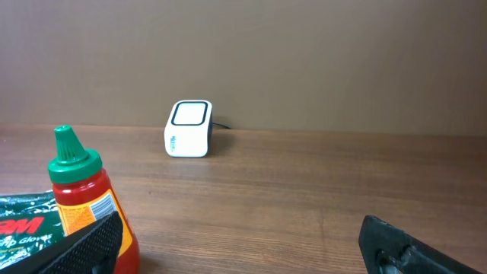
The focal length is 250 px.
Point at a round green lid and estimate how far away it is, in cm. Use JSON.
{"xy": [74, 166], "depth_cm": 20.6}
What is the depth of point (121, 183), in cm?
43.7
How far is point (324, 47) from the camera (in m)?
0.537
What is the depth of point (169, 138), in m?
0.503
